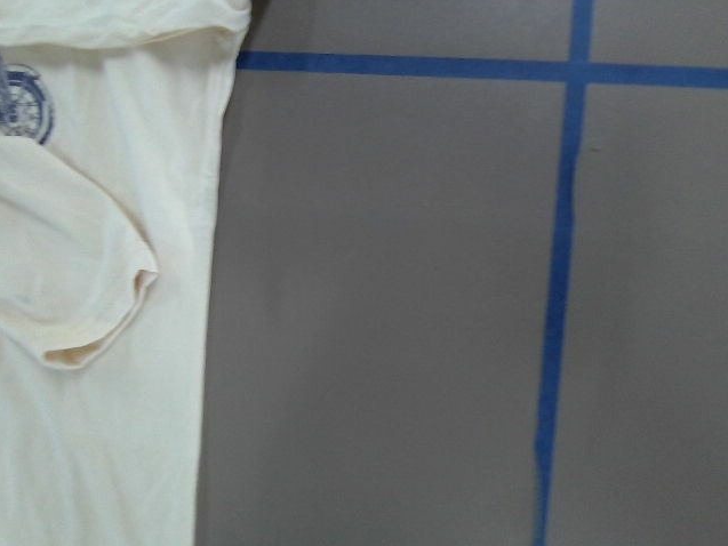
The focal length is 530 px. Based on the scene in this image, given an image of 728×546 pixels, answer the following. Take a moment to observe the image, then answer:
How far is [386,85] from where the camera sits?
275 mm

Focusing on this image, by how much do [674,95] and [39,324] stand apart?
35.9 cm

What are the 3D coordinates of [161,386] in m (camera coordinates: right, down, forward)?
(-0.111, 0.062, 0.290)

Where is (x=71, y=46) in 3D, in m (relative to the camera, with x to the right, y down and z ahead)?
(-0.162, -0.126, 0.292)

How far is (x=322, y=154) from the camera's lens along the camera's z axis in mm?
281

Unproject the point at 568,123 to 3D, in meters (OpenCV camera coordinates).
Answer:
(0.103, -0.075, 0.265)

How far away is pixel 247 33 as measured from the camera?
0.28m

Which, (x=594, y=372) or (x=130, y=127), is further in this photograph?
(x=130, y=127)

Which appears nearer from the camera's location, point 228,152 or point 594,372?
point 594,372

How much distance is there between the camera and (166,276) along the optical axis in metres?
0.29

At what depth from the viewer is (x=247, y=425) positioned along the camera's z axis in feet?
0.95

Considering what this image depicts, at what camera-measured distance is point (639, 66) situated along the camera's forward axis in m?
0.26

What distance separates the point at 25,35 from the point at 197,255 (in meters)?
0.16

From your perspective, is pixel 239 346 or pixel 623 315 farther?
pixel 239 346

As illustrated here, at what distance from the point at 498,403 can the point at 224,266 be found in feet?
0.54

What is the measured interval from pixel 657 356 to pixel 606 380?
0.03 m

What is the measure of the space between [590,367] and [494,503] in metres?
0.09

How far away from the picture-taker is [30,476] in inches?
11.96

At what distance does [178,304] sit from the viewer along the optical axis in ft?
0.95

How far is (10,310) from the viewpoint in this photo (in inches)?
12.05

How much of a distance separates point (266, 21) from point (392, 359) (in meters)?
0.19
